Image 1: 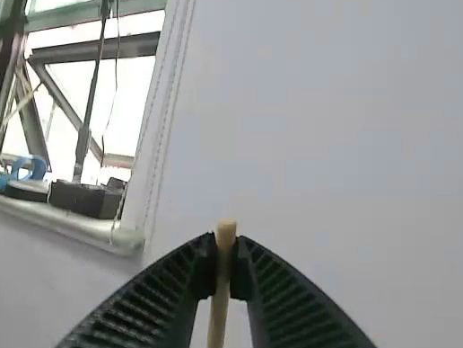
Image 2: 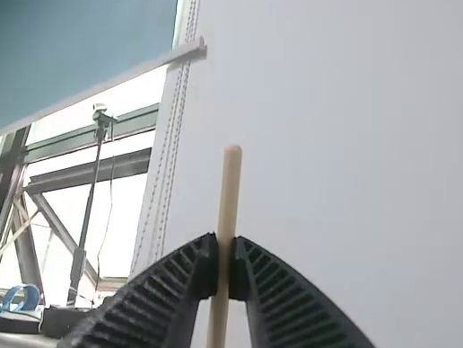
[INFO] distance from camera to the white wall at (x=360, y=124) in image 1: 43.7 cm.
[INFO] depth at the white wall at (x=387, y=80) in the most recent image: 47.5 cm.
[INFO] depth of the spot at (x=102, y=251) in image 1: 63.0 cm.
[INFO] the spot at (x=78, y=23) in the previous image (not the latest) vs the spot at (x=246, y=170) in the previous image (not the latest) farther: The spot at (x=78, y=23) in the previous image (not the latest).
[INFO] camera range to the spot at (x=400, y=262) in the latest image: 41.1 cm.
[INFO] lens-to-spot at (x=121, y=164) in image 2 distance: 95.3 cm.
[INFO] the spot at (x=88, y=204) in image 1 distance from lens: 69.3 cm.
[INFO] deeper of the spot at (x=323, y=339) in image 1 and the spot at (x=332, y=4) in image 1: The spot at (x=332, y=4) in image 1.
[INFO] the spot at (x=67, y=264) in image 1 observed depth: 68.2 cm.
